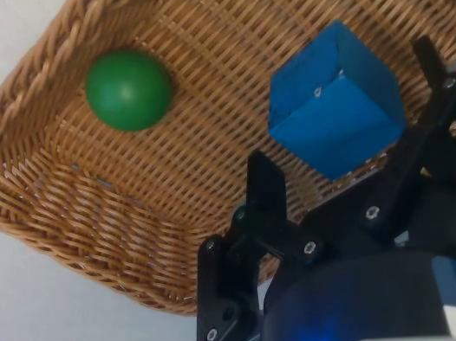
(1) If the blue block located at (338,112) and the green ball traded places in a tray, with the green ball moving to where the blue block located at (338,112) is, which way in the image would the green ball move, left or right?
Solution: right
(2) If someone pokes the left side of the blue block located at (338,112) from the camera's perspective, does it slide closer or farther with respect to the green ball?
Solution: farther
(3) Which side of the frame, right or left, holds the basket located at (122,206)?
Solution: left
(4) Suppose a robot must pull the basket located at (122,206), not push it, so it ends up further off-centre in the image. Which side of the basket located at (122,206) should the gripper hold, right or left?
Solution: left
